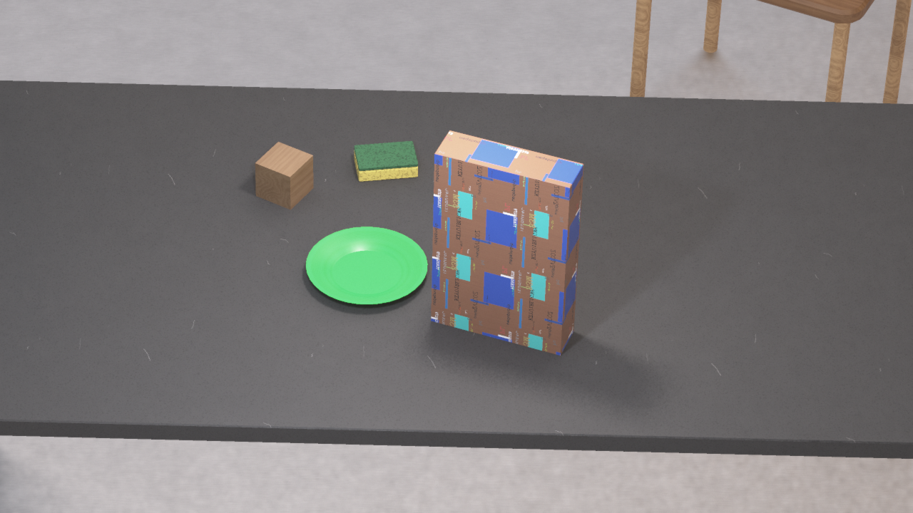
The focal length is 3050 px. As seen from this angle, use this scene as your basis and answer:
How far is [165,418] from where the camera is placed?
4.080 meters

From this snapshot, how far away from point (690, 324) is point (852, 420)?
0.927 feet

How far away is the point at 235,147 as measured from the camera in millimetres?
4542

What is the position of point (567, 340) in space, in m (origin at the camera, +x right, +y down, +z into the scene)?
(0.153, 0.117, 4.212)

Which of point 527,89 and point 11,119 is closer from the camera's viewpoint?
point 11,119

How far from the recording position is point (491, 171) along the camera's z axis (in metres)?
4.040

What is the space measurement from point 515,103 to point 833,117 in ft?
1.584

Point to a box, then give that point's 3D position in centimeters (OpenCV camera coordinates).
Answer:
(506,241), at (6.7, -2.0, 410.5)

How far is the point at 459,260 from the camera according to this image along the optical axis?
4156mm

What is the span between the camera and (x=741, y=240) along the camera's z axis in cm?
439.8

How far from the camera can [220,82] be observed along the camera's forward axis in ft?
19.568

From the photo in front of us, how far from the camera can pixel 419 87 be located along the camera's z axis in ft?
19.573

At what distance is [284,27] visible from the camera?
611.2cm

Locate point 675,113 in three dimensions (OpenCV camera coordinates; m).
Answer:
(0.332, -0.217, 4.630)

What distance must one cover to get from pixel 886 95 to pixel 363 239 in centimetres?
187.3

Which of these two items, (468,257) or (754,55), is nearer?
(468,257)

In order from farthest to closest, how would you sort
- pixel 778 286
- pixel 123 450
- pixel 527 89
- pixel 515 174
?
pixel 527 89 > pixel 123 450 > pixel 778 286 > pixel 515 174

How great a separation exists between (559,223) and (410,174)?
0.488 m

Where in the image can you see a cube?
[284, 175]
